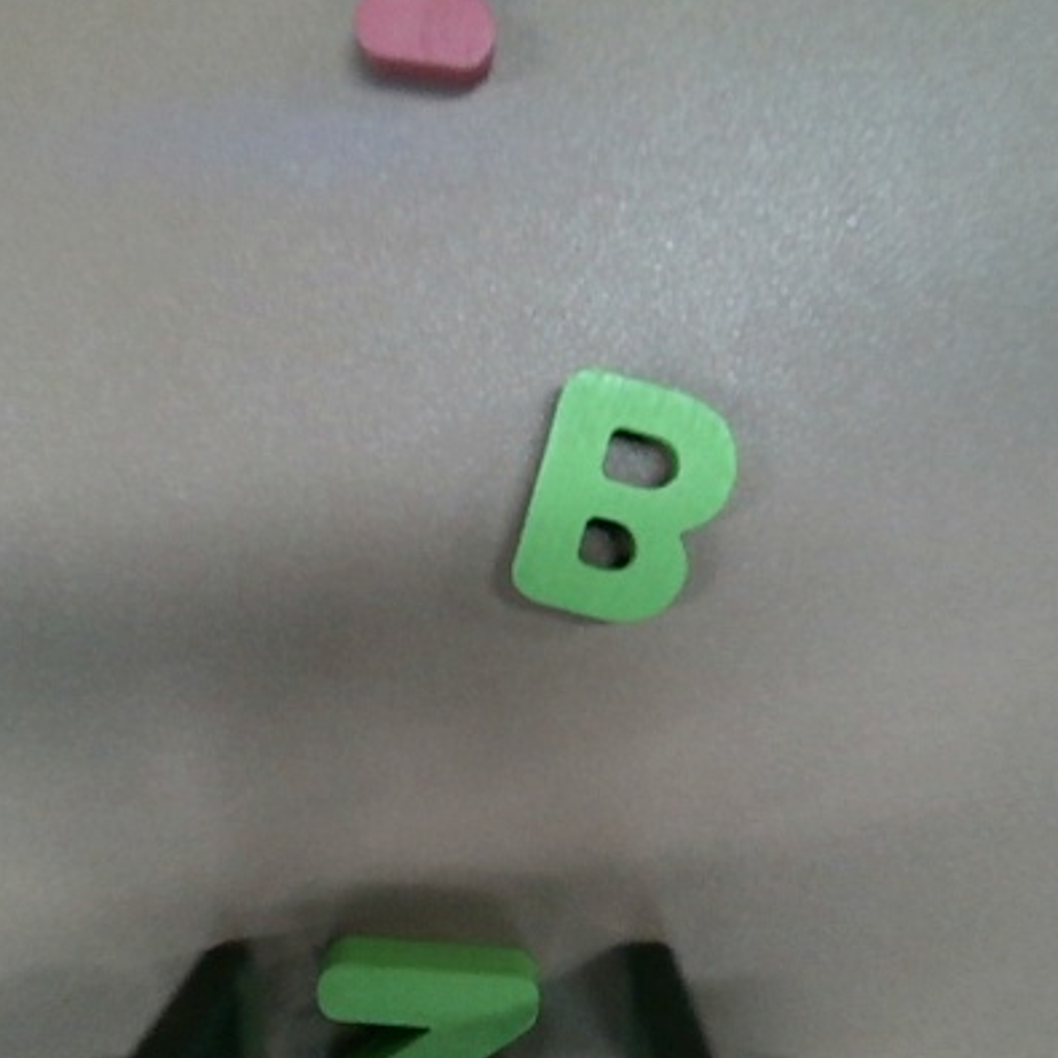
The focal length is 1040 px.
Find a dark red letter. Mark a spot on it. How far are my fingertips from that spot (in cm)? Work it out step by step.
Where the fingertips would meet: pixel (438, 987), depth ≈ 16.4 cm
Dark red letter: pixel (427, 20), depth ≈ 12.5 cm
Ahead = object depth − fingertip depth = 12.5 − 16.4 = -3.9 cm
Right of the fingertips ≈ 0.1 cm
Down from the fingertips ≈ -13.2 cm
Straight-line distance = √(ahead² + right² + down²) = √((-3.9)² + 0.1² + (-13.2)²) = 13.8 cm
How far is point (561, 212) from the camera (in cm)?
13.5
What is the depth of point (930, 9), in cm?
13.1
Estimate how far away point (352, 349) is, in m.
0.137
